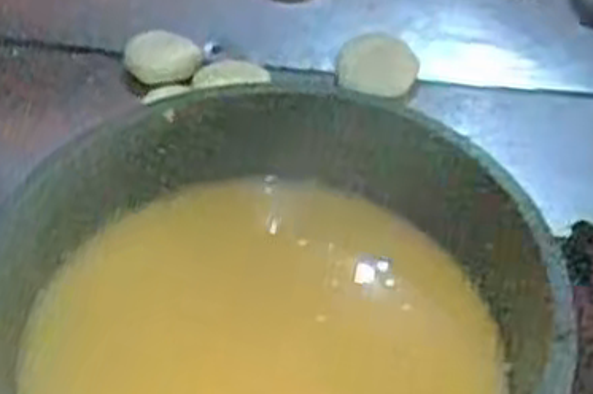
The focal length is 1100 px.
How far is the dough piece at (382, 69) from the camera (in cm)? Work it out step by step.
Edges: (335, 65), (420, 65)
Real size ≈ 6.6 cm
Size in pixels = 420 − 335 = 85 px
Distance from the camera = focal length × real size ÷ size in pixels = 1100 × 6.6 ÷ 85 = 85.4 cm
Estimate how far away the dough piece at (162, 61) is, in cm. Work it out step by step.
Edges: (122, 58), (203, 58)
Real size ≈ 6.4 cm
Size in pixels = 203 − 122 = 81 px
Distance from the camera = focal length × real size ÷ size in pixels = 1100 × 6.4 ÷ 81 = 86.9 cm
